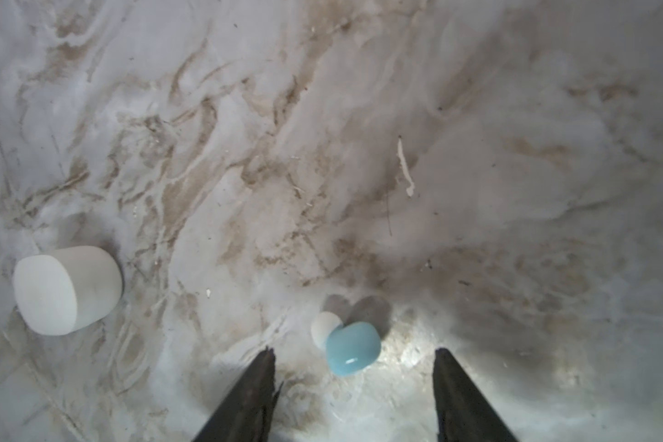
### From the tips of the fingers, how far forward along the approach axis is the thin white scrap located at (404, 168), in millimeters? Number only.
36

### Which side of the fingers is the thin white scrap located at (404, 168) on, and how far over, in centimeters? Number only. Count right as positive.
1.7

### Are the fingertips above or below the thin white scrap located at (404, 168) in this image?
below

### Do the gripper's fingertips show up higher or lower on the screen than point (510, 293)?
lower

